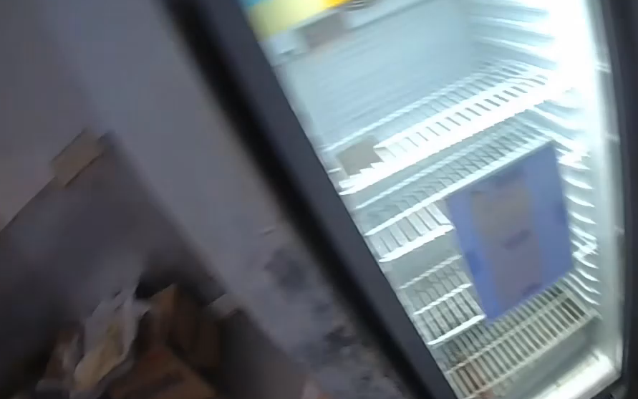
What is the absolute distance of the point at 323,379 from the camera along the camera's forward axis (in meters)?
0.723

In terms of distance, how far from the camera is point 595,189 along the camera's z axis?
0.773 m

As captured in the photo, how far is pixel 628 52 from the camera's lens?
0.541 m

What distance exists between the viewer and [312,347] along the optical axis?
2.136 ft

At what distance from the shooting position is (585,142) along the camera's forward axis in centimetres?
70.9

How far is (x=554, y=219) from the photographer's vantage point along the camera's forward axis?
66.5cm

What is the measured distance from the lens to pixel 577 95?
65.9 centimetres

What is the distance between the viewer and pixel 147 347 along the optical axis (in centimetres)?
102.1

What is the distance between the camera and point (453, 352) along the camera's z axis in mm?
1161
